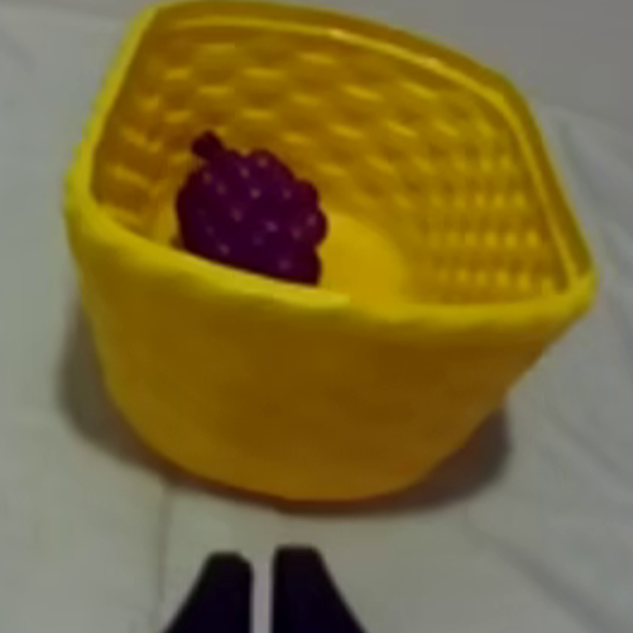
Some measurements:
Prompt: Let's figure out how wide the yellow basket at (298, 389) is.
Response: 16.1 centimetres

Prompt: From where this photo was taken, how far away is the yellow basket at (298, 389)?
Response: 29.2 centimetres

